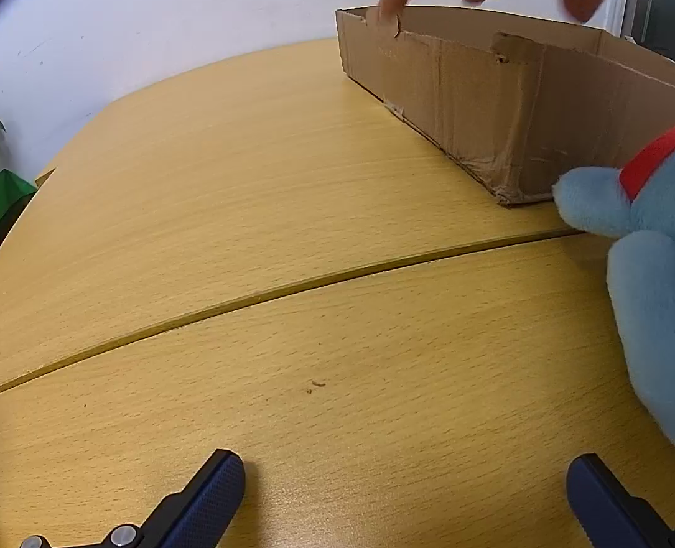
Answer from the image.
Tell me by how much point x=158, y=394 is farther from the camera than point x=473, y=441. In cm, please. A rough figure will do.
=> 3 cm.
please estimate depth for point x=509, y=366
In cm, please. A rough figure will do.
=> 13 cm.
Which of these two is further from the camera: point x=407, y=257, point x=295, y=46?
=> Point x=295, y=46.
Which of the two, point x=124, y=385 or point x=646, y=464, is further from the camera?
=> Point x=124, y=385.
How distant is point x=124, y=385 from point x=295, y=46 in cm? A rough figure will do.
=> 73 cm.
